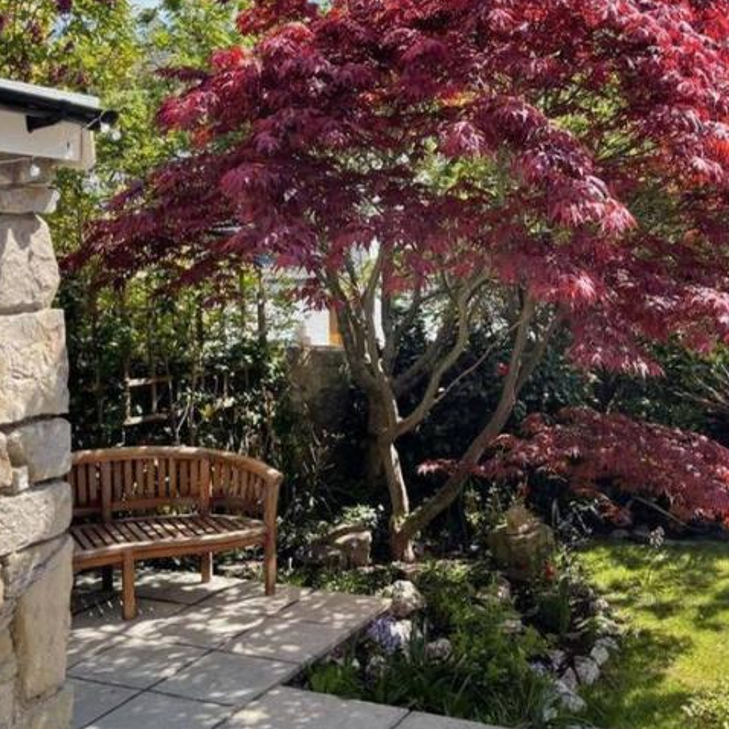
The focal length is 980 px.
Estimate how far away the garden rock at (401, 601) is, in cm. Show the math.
Edge pixels: (383, 597), (424, 597)
Real size ≈ 21.6 cm
Size in pixels = 424 - 383 = 41 px
Distance = focal length * real size / size in pixels = 980 * 21.6 / 41 = 516.3 cm
